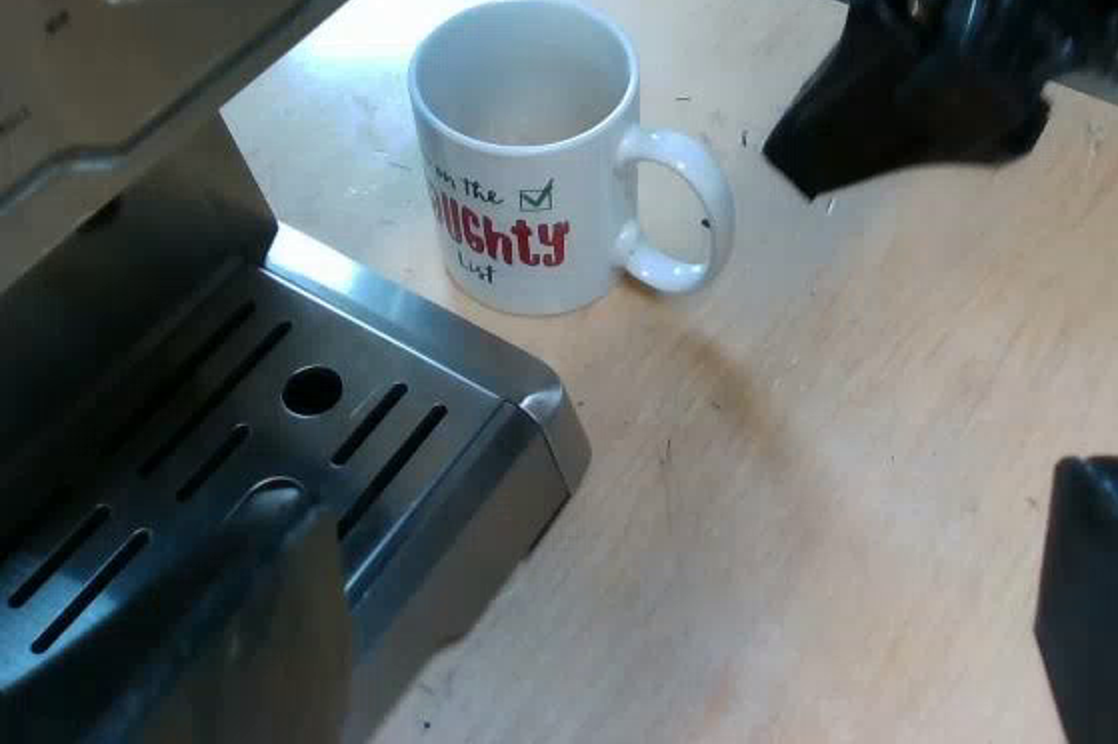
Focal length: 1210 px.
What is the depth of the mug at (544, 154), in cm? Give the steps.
Physical size ≈ 9.1 cm
Endpoints: (426, 177), (673, 131)
Apparent size = √((673 − 426)² + (177 − 131)²) = 251 px
Distance = focal length × physical size / apparent size = 1210 × 9.1 / 251 = 43.9 cm
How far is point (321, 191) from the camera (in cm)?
51.3
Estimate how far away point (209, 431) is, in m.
0.374
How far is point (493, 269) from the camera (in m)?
0.454
